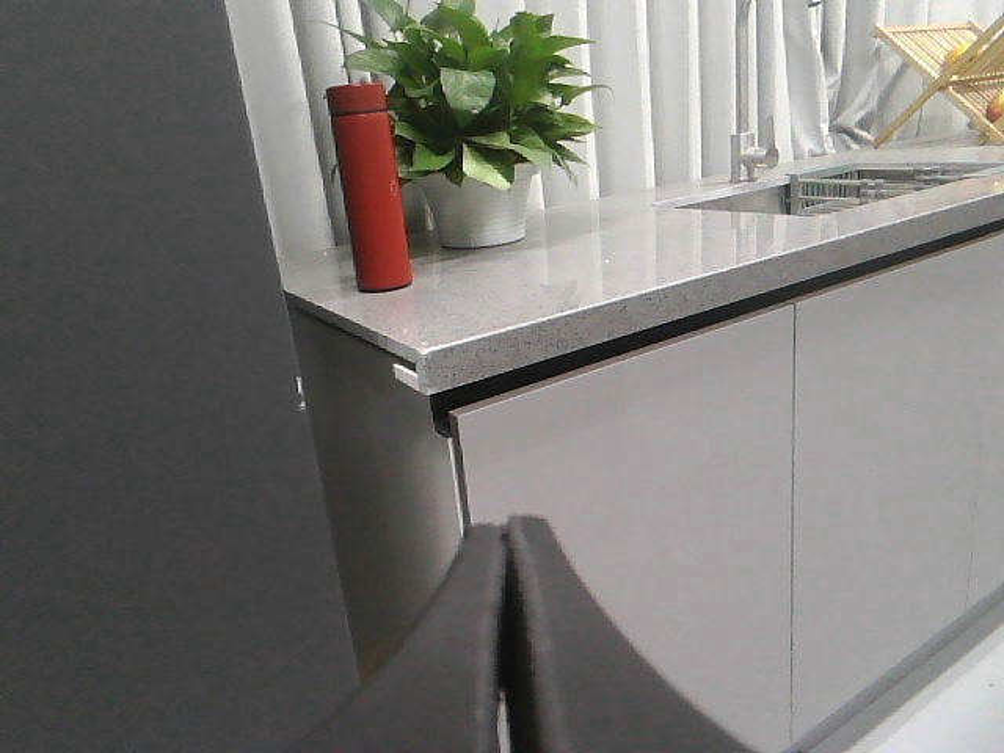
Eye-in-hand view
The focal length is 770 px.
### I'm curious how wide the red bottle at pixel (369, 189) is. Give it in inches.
Around 2.4 in

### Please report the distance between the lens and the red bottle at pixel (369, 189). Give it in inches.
Around 33.4 in

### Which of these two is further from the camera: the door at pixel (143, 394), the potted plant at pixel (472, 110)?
The potted plant

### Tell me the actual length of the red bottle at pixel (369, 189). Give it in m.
Around 0.224 m

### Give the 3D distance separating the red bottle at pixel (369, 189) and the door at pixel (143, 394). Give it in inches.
Around 15.6 in

